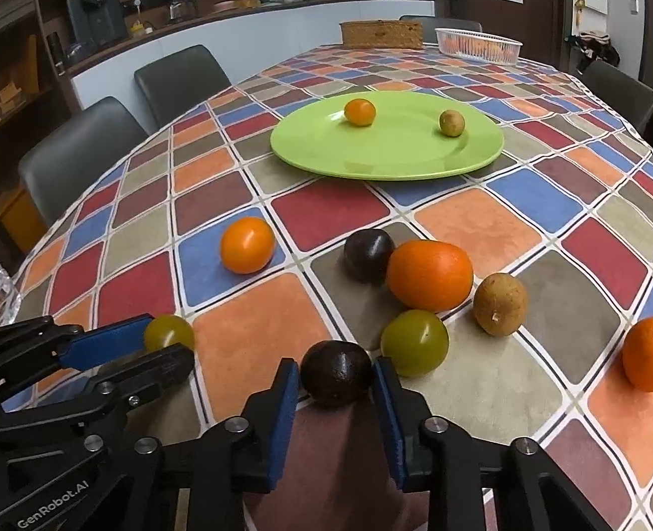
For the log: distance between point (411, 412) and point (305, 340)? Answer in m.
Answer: Roughly 0.071 m
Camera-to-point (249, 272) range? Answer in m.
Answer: Roughly 0.169 m
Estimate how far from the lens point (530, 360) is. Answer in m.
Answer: Roughly 0.116 m
